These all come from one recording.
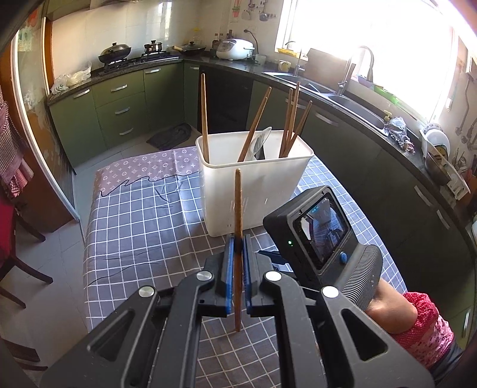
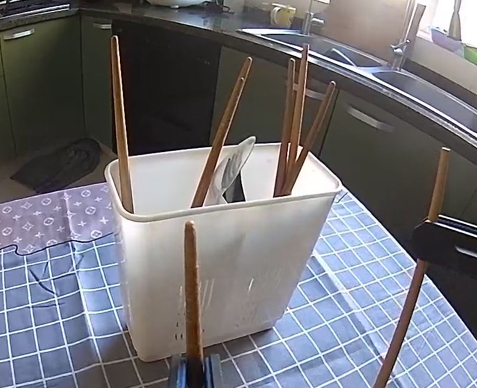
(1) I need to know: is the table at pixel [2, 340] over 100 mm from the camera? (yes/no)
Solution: yes
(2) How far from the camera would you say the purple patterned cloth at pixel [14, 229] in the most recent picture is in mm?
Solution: 370 mm
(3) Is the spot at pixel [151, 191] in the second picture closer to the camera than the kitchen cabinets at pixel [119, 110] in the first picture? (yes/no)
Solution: yes
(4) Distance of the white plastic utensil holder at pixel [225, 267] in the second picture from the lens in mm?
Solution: 231 mm
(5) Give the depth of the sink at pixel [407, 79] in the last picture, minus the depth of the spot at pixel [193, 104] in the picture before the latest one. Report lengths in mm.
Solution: -432 mm
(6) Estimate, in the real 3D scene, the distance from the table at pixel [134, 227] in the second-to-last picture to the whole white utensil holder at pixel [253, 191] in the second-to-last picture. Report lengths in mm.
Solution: 223 mm
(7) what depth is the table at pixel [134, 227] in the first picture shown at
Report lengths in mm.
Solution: 290 mm
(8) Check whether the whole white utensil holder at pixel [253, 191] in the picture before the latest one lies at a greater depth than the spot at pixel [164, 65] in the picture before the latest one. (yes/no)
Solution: no
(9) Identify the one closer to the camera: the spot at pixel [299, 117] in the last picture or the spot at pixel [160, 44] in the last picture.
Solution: the spot at pixel [299, 117] in the last picture
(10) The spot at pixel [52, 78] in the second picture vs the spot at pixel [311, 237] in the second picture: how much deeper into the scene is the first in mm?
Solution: 1314 mm
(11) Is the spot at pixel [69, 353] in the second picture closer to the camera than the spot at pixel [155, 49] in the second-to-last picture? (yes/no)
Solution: yes
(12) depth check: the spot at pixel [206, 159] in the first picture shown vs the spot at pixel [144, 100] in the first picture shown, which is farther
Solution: the spot at pixel [144, 100] in the first picture shown
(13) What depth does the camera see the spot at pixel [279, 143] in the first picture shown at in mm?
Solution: 260 mm
